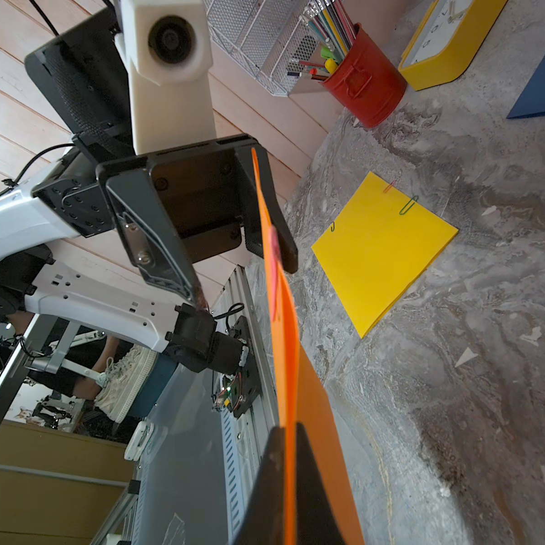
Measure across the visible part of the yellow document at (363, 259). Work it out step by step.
Real span ≈ 15.0 cm
Edges: (336, 292), (414, 201)
Span in pixels = √((414 - 336)² + (292 - 201)²) = 120 px
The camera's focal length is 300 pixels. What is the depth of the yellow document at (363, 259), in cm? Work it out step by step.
Depth = focal length × real span / span in pixels = 300 × 15.0 / 120 = 37.5 cm
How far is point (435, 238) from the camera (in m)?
0.326
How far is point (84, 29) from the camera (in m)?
0.184
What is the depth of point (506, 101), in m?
0.324
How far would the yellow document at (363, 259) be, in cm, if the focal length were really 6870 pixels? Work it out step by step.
Depth = focal length × real span / span in pixels = 6870 × 15.0 / 120 = 858.8 cm
